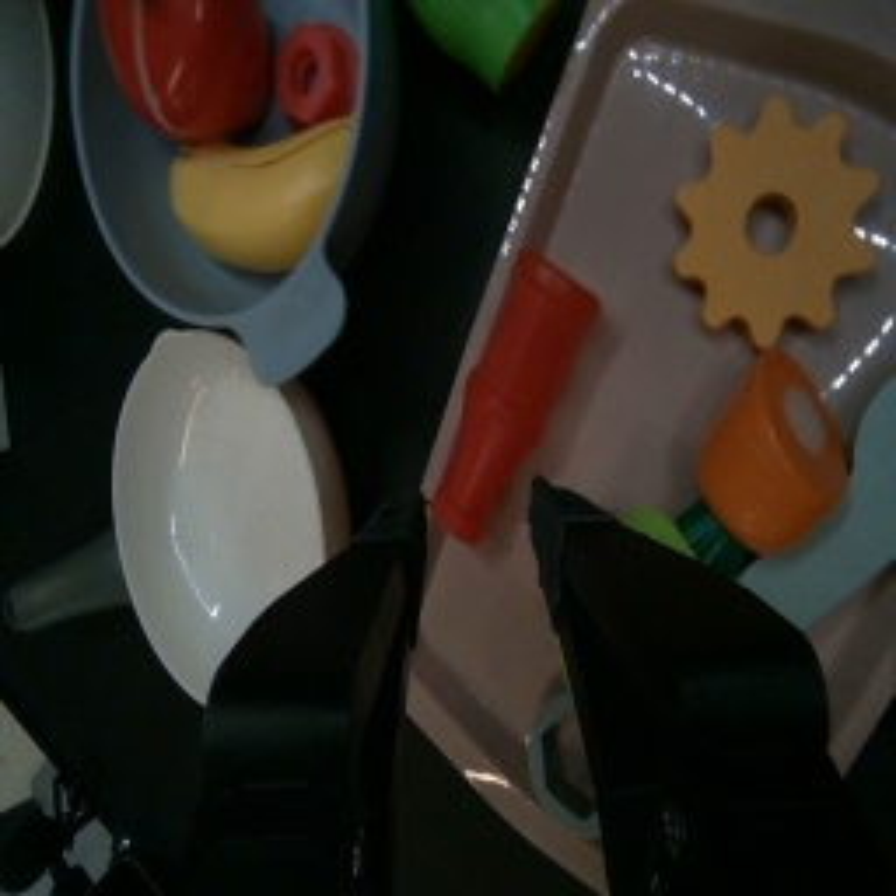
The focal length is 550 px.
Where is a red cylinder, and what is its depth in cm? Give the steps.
Position in the image: (526, 397)
Edges: (465, 383), (546, 416)
Size in pixels = sqrt((546 - 465)**2 + (416 - 383)**2) = 87 px
True size ~ 3.0 cm
Distance = focal length * true size / size in pixels = 550 * 3.0 / 87 = 19.0 cm
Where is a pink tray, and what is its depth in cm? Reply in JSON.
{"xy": [645, 106], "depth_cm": 19.5}
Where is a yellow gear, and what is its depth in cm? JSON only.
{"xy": [771, 218], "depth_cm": 18.5}
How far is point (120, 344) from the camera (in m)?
0.287
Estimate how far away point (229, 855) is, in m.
0.066
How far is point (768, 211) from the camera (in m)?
0.185
